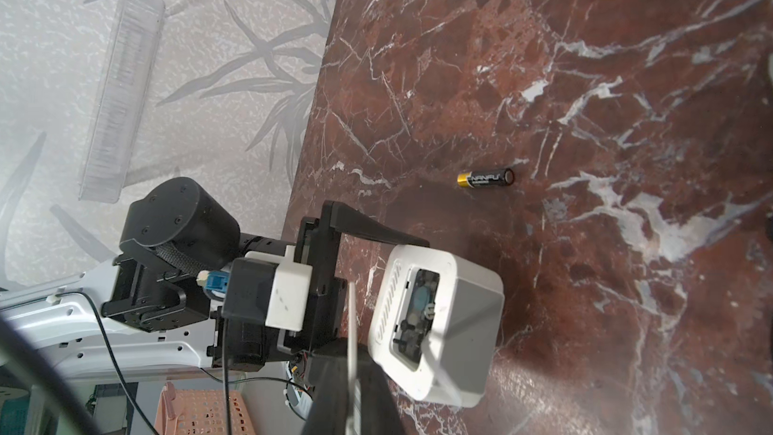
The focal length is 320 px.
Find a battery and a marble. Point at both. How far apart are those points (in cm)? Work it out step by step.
Battery: pixel (499, 177), depth ≈ 26.2 cm
Marble: pixel (559, 43), depth ≈ 25.2 cm
Gap across the image ≈ 10.7 cm
Depth gap = 26.2 − 25.2 = 1.0 cm
Straight-line distance = √(gap across the image² + depth gap²) = √(10.7² + 1.0²) = 10.7 cm
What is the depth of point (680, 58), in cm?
18.7
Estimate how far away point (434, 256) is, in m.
0.214
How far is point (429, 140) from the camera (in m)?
0.365
